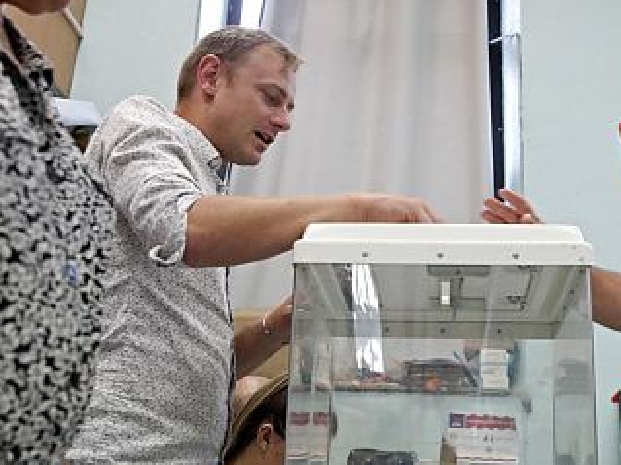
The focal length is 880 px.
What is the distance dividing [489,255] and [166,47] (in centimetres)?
206

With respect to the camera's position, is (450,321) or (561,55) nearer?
(450,321)

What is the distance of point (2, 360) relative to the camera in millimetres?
586

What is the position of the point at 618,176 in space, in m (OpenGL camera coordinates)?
(0.90, 0.16, -2.50)

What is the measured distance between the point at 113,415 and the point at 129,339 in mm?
92

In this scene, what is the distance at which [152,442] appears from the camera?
108cm

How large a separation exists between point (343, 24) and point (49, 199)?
94.0 inches

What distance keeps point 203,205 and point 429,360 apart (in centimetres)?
35

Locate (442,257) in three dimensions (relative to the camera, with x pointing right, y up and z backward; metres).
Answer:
(0.15, -0.03, -0.98)

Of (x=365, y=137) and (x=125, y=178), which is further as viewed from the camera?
(x=365, y=137)

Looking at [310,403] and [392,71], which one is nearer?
[310,403]

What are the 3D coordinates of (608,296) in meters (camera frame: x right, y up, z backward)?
(0.51, -0.11, -1.49)

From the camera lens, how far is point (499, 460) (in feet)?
3.52

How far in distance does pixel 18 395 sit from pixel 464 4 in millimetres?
2557

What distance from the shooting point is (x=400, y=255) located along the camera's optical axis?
3.23ft

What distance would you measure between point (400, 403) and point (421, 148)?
172cm

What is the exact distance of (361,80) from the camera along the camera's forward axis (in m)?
2.84

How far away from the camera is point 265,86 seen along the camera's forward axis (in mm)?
1367

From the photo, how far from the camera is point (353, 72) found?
112 inches

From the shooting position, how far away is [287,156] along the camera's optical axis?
9.03 ft

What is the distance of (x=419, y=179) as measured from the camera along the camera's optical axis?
269cm
